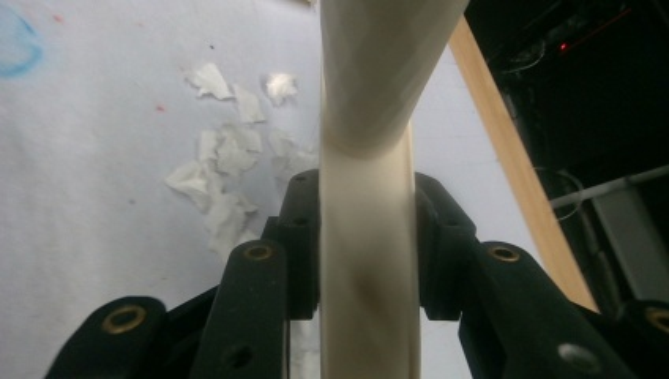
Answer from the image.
| the spot at 308,116 distance from lens | 10.1 inches |
| straight-line distance the spot at 466,168 to the spot at 305,21 | 7.8 inches |
| the spot at 103,264–the spot at 631,54 distance | 72.5 inches |
| camera depth of the spot at 190,240 | 7.3 inches |
| lens-to-spot at 631,54 distance | 53.1 inches |
| estimated depth of the spot at 305,21 | 11.5 inches |
